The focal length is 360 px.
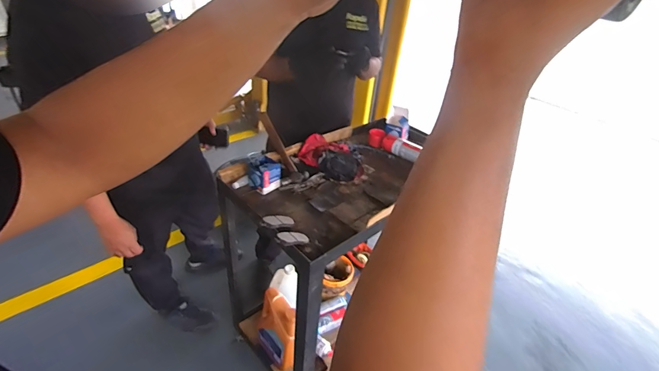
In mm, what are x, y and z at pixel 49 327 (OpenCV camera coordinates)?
(-1172, 594, 1505)

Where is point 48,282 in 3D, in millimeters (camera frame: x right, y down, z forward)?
(-1298, 451, 1663)

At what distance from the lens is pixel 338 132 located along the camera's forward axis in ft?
4.40

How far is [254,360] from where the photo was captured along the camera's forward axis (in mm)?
1382

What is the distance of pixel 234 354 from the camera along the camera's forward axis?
4.671 feet

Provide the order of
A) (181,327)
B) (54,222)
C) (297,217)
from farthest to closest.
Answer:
(54,222) > (181,327) > (297,217)

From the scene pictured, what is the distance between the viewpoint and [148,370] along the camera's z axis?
4.745ft

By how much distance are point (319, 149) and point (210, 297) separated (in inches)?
36.99

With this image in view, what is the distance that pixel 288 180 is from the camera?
112.5cm

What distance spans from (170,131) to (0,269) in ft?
6.22

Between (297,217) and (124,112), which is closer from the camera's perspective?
(124,112)

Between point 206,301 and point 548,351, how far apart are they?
1.55 m

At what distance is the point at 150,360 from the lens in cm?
146.8

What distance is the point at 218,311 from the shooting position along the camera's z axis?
1.60 metres

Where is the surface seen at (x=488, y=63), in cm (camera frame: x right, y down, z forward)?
(8.2, -6.3, 18.5)

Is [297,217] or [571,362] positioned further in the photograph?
[571,362]

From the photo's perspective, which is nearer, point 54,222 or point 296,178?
point 296,178

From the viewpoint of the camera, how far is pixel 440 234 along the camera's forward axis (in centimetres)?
20.3

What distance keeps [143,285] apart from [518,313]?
1642mm

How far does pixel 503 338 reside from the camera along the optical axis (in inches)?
64.36

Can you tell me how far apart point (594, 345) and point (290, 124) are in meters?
1.65

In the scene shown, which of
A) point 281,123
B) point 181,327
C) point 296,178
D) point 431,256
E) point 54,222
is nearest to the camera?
point 431,256

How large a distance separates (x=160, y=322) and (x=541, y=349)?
1673 millimetres
